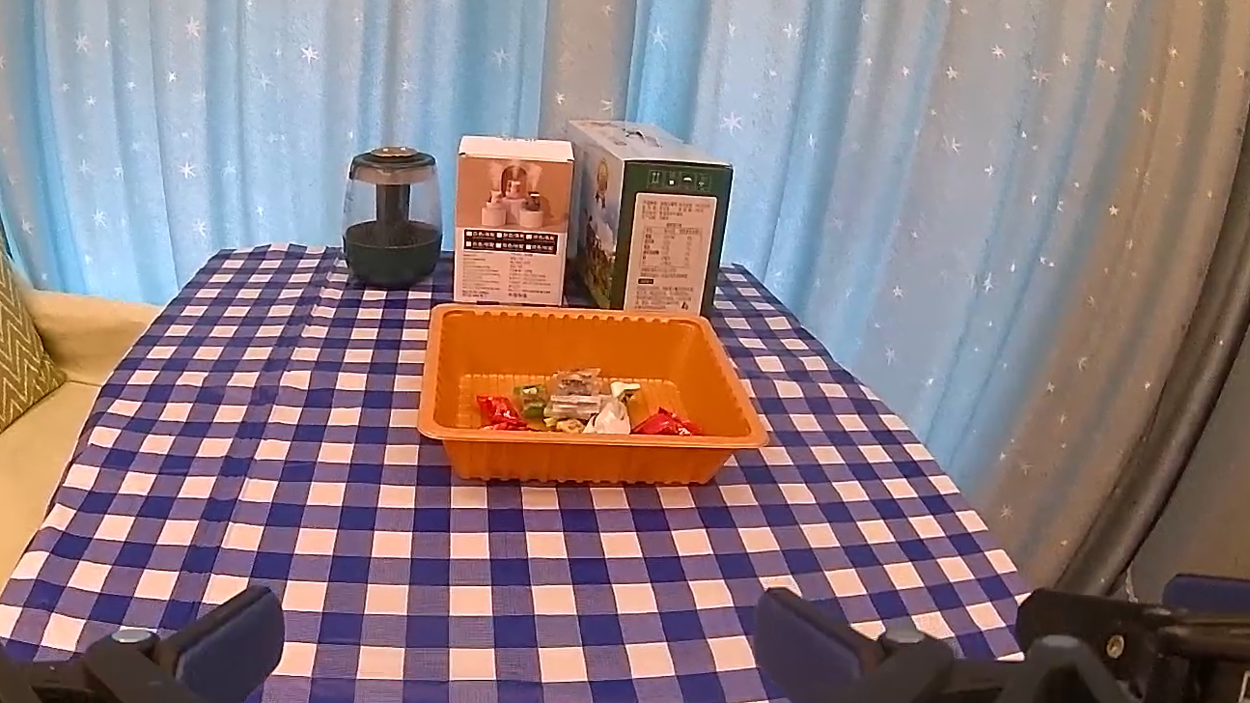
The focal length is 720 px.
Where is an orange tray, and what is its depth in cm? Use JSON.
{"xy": [477, 349], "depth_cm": 70.5}
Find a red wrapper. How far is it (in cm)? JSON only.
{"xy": [664, 414], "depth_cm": 64.3}
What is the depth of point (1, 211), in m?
1.256
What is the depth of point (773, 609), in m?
0.124
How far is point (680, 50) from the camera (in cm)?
97.1
